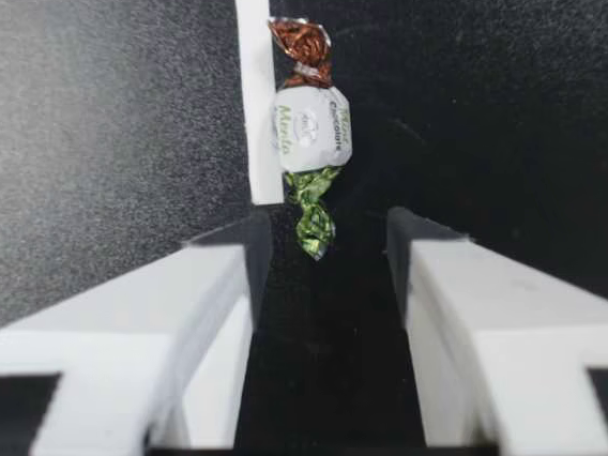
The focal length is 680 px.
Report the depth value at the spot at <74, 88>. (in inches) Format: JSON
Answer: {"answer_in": 6.7}
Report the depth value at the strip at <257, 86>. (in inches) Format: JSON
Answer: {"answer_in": 6.6}
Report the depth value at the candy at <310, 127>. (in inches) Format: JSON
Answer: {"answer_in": 6.1}
